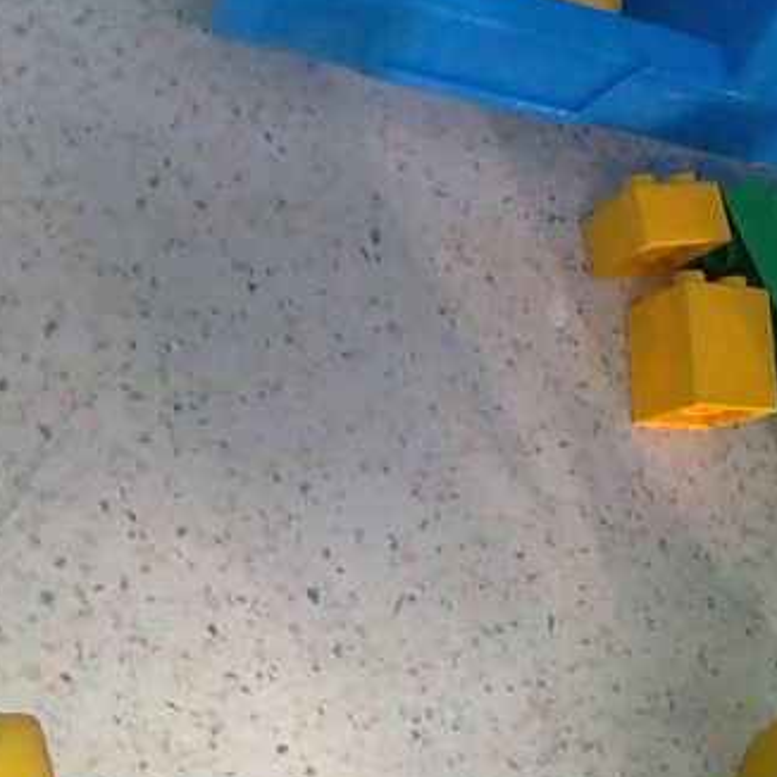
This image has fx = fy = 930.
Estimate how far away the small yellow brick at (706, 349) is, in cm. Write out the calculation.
True size ≈ 4.2 cm
Opposite edges: (630, 354), (771, 345)
Apparent size = sqrt((771 - 630)^2 + (354 - 345)^2) = 141 px
Distance = focal length * true size / apparent size = 930 * 4.2 / 141 = 27.7 cm
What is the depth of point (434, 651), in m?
0.258
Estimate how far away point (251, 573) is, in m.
0.244
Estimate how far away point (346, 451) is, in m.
0.259
